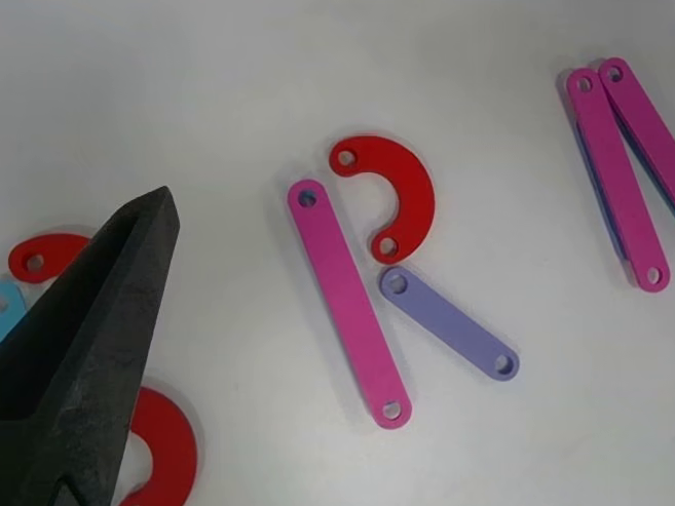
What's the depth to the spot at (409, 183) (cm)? 34.4 centimetres.
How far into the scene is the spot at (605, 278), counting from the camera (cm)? 36.1 centimetres.
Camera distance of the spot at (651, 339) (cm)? 36.2 centimetres.
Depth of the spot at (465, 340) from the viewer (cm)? 34.4 centimetres.
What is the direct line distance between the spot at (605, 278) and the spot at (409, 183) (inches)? 4.9 inches.
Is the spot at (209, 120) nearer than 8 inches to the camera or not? No.
